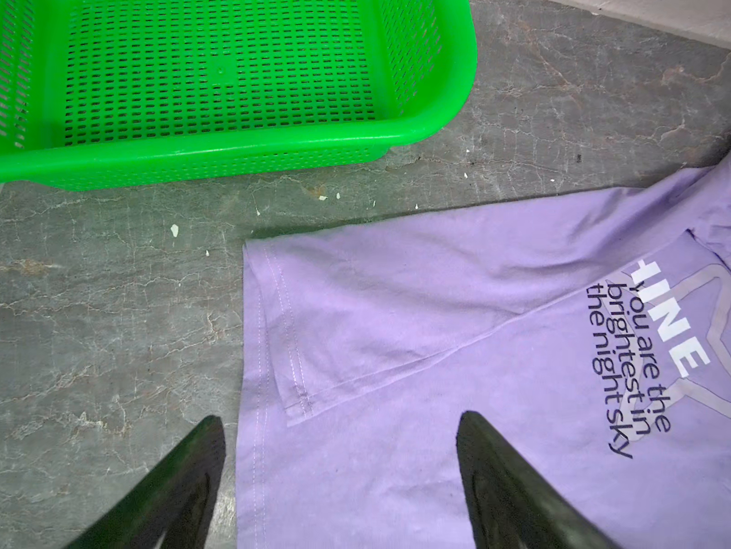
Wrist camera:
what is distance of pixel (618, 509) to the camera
I'd estimate 27.0 centimeters.
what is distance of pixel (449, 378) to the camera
I'd estimate 26.4 centimeters.
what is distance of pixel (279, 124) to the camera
I'd estimate 27.0 centimeters.
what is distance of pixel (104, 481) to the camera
I'd estimate 21.5 centimeters.
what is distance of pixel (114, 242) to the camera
I'd estimate 24.0 centimeters.
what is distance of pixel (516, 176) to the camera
I'd estimate 30.4 centimeters.
